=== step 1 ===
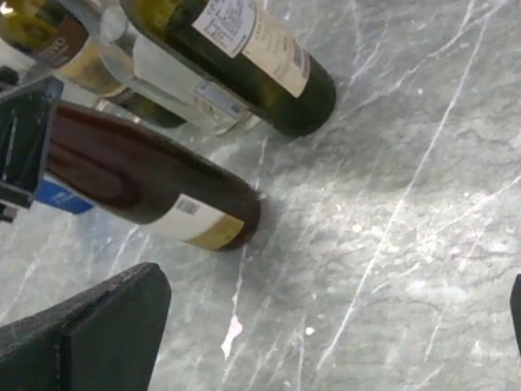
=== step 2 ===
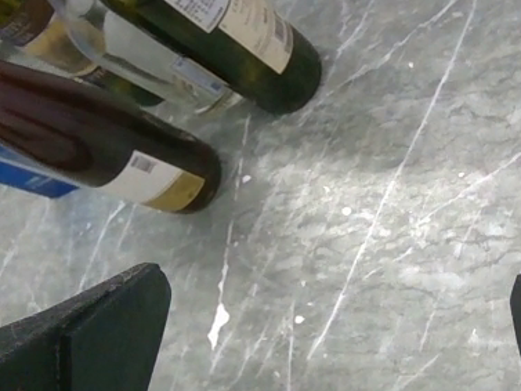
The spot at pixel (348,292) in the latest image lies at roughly 18 inches from the camera.
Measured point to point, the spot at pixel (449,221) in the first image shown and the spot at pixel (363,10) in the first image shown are 9 inches apart.
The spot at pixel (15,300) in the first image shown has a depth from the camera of 30 inches.
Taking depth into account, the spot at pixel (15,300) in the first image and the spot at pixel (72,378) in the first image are 27 inches apart.
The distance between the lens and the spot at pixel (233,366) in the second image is 20 inches.
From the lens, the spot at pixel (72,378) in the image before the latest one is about 4 inches away.
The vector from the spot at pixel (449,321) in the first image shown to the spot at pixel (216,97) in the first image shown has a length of 11 inches.
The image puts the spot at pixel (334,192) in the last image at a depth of 19 inches.
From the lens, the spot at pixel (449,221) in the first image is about 18 inches away.
